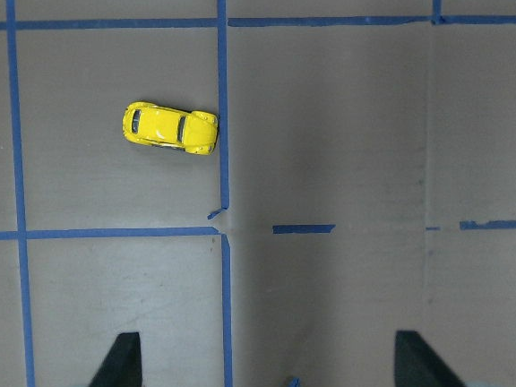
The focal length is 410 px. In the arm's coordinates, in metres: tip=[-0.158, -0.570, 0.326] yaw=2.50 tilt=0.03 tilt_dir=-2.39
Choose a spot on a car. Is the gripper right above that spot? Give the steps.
Car: pixel (150, 124)
Where the gripper would land: (247, 213)
Offset right in the picture ≈ -0.105 m
Offset up in the picture ≈ 0.105 m
Picture right, in the arm's axes = (cos(yaw), sin(yaw)) = (cos(2.50), sin(2.50)) = (-0.801, 0.598)
Picture up, in the arm's axes = (-sin(yaw), cos(yaw)) = (-0.598, -0.801)
Move = offset right × picture right + offset up × picture up = -0.105 × (-0.801, 0.598) + 0.105 × (-0.598, -0.801) = (0.021, -0.147) m
New position = tip + move = (-0.158, -0.570) + (0.021, -0.147) = (-0.137, -0.717) m
Length of the move = √(0.021² + (-0.147)²) = 0.148 m
Lined up (within 0.02 m)? 0.148 ≥ 0.02, so no
